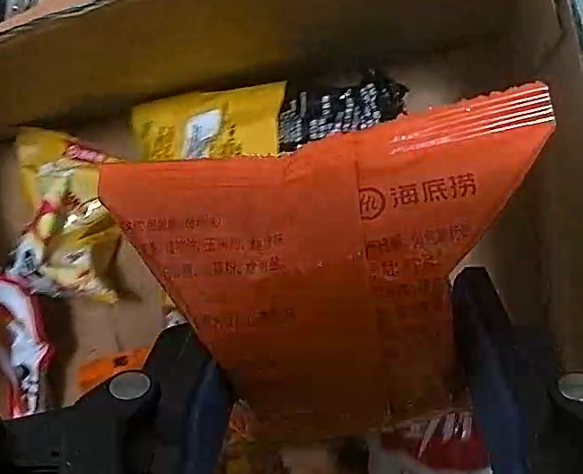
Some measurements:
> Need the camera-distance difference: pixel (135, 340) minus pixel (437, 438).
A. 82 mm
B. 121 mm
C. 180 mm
A
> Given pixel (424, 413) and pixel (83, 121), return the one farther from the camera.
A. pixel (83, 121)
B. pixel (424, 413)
A
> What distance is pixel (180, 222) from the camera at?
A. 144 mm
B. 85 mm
B
